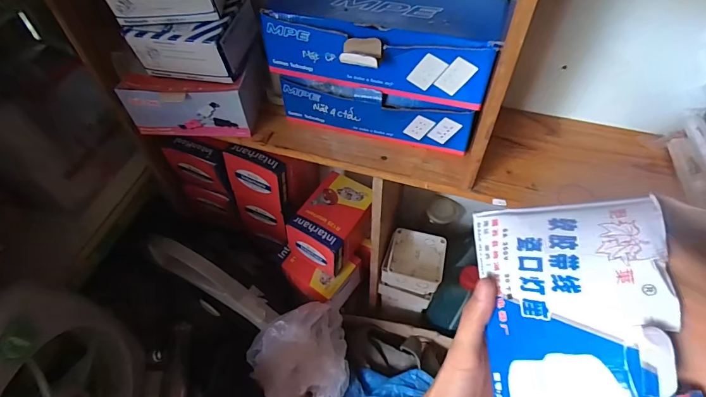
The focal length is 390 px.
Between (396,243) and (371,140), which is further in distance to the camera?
(396,243)

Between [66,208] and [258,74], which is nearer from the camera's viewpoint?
[258,74]

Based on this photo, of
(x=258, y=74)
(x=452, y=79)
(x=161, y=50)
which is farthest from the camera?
(x=258, y=74)

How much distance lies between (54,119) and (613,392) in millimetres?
936

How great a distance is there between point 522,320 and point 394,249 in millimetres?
572

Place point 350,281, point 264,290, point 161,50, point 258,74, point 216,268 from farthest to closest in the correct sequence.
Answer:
point 350,281 > point 264,290 > point 216,268 > point 258,74 > point 161,50

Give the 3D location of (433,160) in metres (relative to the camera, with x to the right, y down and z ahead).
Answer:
(0.120, -0.057, 0.575)

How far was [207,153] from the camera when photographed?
0.75 meters

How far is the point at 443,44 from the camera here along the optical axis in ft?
1.47

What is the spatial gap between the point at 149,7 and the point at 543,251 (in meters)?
0.55

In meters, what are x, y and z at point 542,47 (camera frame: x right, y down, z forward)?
(0.270, -0.216, 0.548)

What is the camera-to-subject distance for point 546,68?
22.52 inches

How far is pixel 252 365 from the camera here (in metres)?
0.78

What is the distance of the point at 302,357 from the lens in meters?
0.74

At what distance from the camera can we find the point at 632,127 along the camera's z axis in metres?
0.59

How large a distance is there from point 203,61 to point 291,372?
1.909 feet

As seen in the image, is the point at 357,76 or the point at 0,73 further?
the point at 0,73

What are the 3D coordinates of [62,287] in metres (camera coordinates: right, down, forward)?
(-0.480, 0.148, 0.635)

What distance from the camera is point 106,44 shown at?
23.51 inches

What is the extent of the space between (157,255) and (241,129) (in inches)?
14.61

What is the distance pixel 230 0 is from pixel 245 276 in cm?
49.6

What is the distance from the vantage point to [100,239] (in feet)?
2.61

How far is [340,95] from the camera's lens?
55.1cm
